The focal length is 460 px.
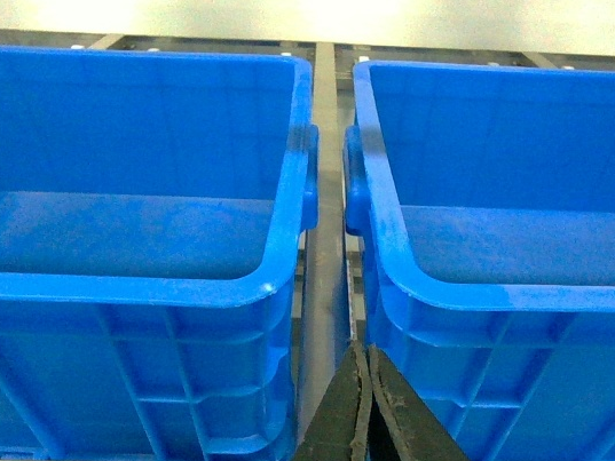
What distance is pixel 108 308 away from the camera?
18.8 cm

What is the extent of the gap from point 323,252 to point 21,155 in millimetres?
336

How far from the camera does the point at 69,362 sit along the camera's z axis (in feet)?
0.70

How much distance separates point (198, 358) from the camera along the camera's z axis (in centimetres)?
21.1

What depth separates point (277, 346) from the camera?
0.785 feet

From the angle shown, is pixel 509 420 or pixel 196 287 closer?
pixel 196 287

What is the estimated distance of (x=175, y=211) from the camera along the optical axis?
499mm

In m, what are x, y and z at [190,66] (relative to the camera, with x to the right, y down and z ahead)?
(-0.106, -0.149, 0.431)

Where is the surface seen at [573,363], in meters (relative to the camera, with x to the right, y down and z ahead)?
(0.124, 0.062, 0.207)

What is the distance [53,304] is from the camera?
189 millimetres

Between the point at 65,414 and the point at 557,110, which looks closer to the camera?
the point at 65,414

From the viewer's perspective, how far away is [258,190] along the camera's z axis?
0.51 meters

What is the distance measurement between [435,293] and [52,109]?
434mm

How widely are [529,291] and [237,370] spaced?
137 mm

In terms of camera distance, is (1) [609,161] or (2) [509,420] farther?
(1) [609,161]

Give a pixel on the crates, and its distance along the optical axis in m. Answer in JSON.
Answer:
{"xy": [285, 201], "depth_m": 0.241}

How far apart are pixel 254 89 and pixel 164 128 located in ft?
0.34

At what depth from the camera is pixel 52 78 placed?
1.452 ft
